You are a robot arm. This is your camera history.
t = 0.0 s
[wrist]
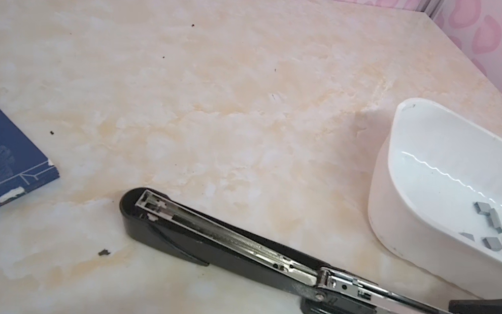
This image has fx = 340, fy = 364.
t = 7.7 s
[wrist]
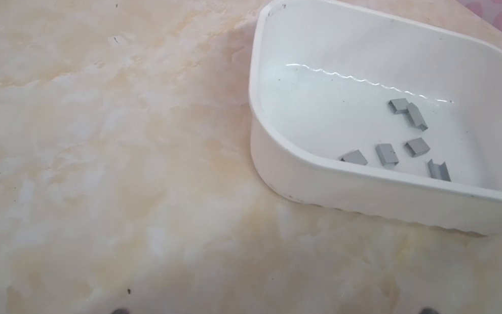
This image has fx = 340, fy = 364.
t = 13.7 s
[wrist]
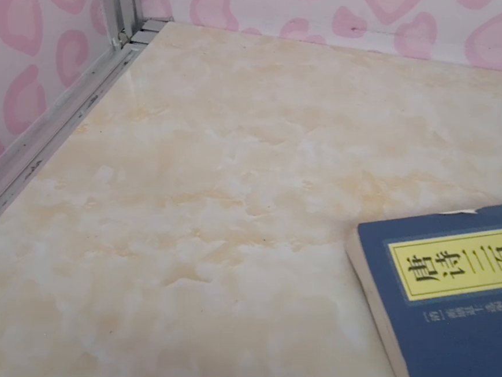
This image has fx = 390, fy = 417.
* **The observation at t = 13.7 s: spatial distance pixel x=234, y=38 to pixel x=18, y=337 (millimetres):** 328
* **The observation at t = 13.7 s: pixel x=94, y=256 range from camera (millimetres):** 225
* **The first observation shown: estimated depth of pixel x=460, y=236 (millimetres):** 227
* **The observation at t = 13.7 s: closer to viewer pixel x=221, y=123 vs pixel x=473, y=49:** pixel x=221, y=123
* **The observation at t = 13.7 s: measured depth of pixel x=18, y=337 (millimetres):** 191
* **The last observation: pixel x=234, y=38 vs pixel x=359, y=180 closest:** pixel x=359, y=180
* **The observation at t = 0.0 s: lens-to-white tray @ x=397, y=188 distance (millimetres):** 246
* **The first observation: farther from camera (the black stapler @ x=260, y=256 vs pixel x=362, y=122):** pixel x=362, y=122
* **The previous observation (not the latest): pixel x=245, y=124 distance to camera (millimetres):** 276
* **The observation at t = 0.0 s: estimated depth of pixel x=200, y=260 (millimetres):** 243
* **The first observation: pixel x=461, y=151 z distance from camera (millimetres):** 347
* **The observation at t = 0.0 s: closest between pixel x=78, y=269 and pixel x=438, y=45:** pixel x=78, y=269
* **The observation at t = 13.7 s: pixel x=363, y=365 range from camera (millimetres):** 194
